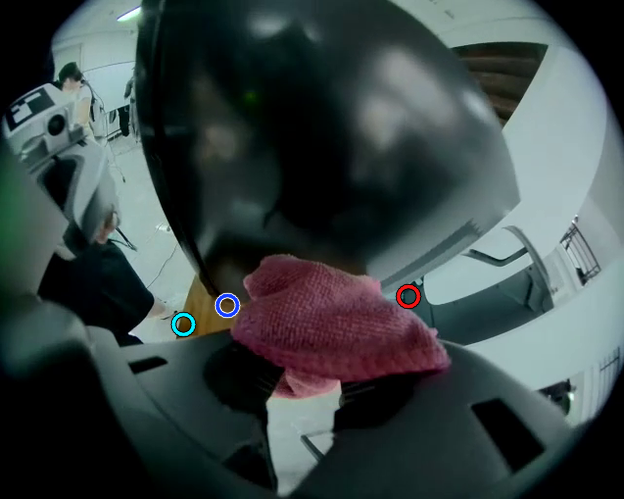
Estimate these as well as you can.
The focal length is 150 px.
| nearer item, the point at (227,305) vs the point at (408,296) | point at (227,305) |
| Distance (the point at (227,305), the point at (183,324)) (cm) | 14 |
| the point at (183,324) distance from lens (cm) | 30 |
